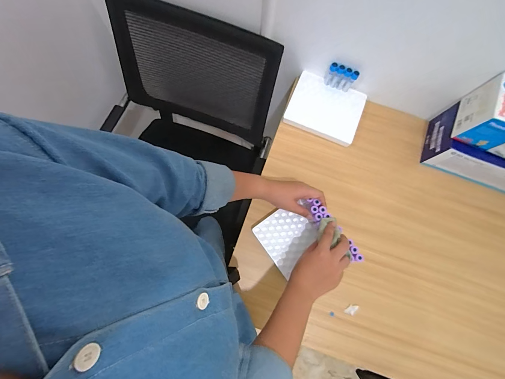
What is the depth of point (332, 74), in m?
0.588
